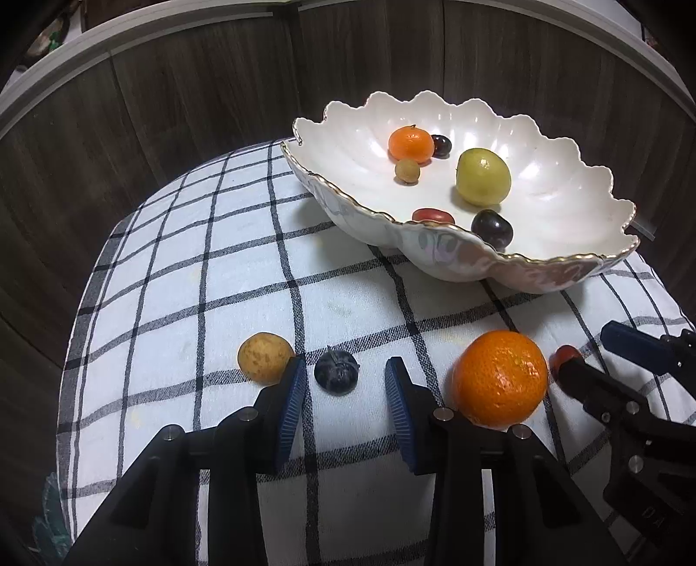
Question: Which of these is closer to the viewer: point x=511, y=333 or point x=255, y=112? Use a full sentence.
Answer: In this photo, of point x=511, y=333 and point x=255, y=112, the one closer to the camera is point x=511, y=333.

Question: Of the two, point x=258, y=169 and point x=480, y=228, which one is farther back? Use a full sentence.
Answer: In this photo, of point x=258, y=169 and point x=480, y=228, the more distant one is point x=258, y=169.

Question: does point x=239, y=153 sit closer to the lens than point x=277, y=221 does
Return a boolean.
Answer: False

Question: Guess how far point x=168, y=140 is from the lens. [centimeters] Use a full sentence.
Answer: Seen from the camera, point x=168, y=140 lies at a depth of 35.2 cm.

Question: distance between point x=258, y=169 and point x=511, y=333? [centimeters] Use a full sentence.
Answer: From point x=258, y=169 to point x=511, y=333 it is 29.7 cm.

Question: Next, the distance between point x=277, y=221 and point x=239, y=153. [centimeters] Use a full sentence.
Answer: Taking depth into account, point x=277, y=221 and point x=239, y=153 are 20.6 cm apart.

